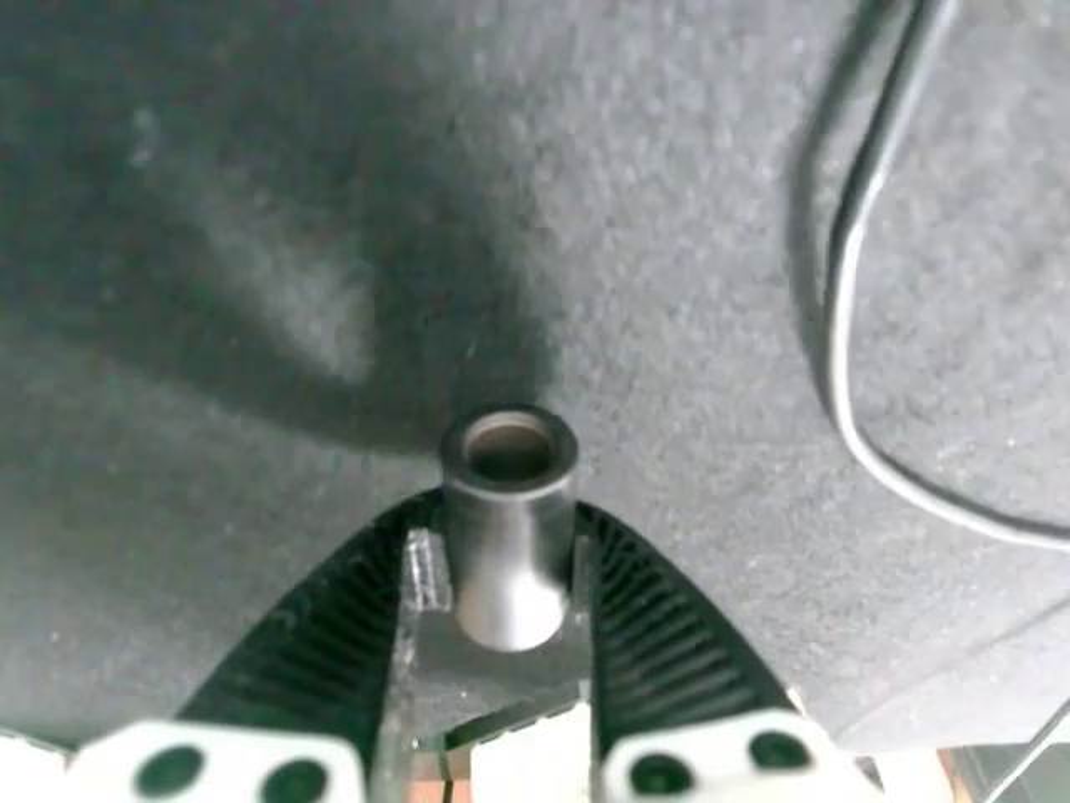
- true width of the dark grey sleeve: 2.0 cm.
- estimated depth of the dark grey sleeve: 10.3 cm.
